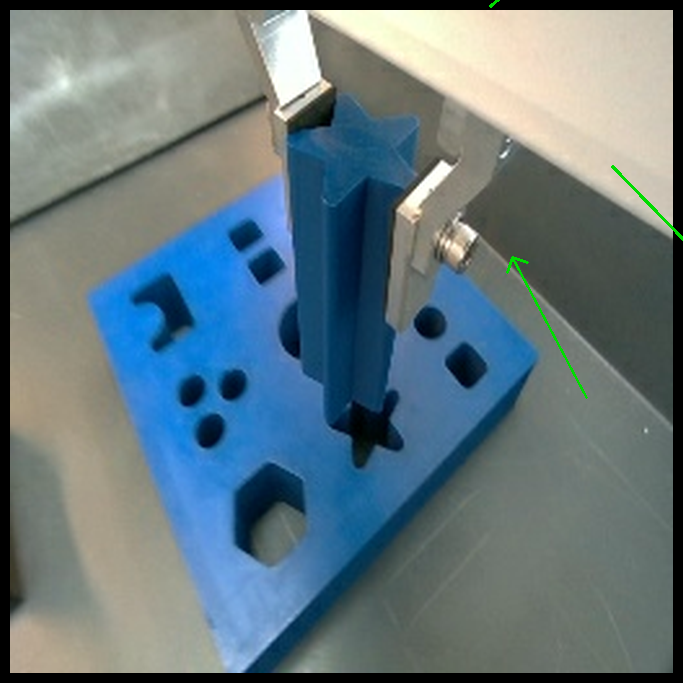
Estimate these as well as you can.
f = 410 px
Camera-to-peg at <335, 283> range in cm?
About 13.0 centimeters.
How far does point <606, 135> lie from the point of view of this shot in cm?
About 6.9 centimeters.
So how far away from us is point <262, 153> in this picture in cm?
About 44.5 centimeters.
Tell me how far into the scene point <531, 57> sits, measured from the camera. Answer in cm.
About 7.2 centimeters.
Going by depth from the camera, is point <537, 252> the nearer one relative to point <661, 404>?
No.
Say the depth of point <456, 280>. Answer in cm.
About 29.1 centimeters.
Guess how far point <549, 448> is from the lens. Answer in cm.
About 28.4 centimeters.
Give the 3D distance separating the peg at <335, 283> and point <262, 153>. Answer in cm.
About 35.4 centimeters.
